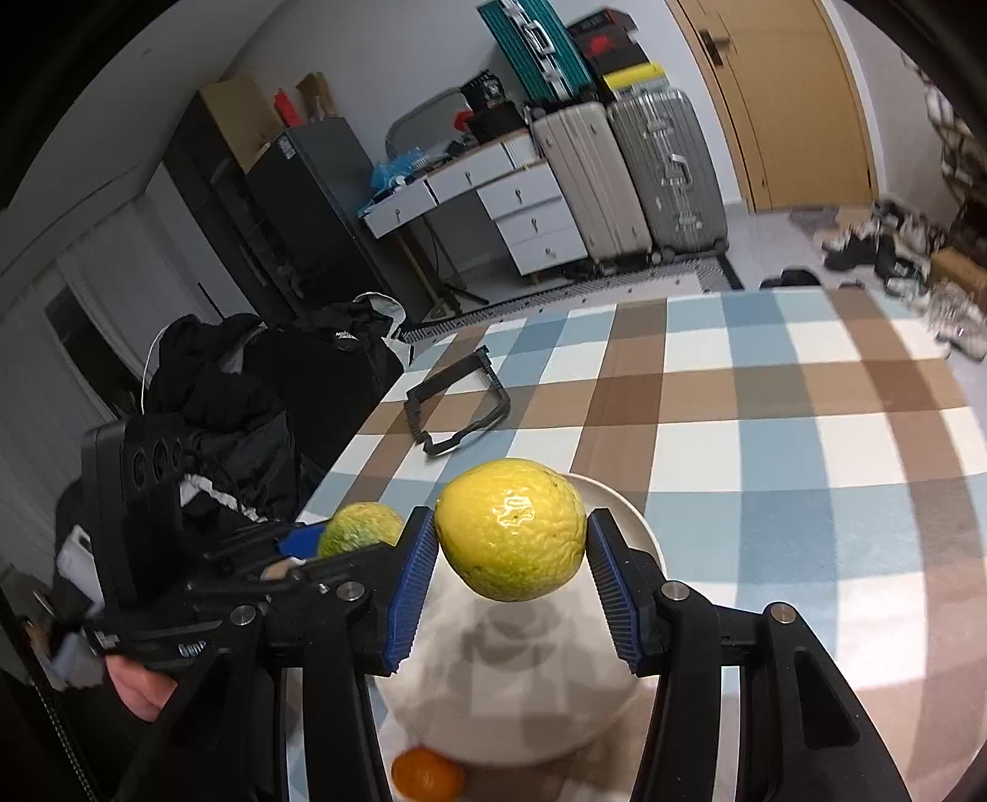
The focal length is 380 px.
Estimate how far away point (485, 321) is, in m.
2.010
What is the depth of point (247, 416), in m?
0.654
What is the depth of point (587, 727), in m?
0.148
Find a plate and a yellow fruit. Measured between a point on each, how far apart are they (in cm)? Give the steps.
Plate: at (519, 683), depth ≈ 18.4 cm
Yellow fruit: at (509, 519), depth ≈ 10.8 cm
Difference in the image plane ≈ 12.4 cm
Depth difference = 18.4 − 10.8 = 7.6 cm
Straight-line distance = √(difference in the image plane² + depth difference²) = √(12.4² + 7.6²) = 14.5 cm
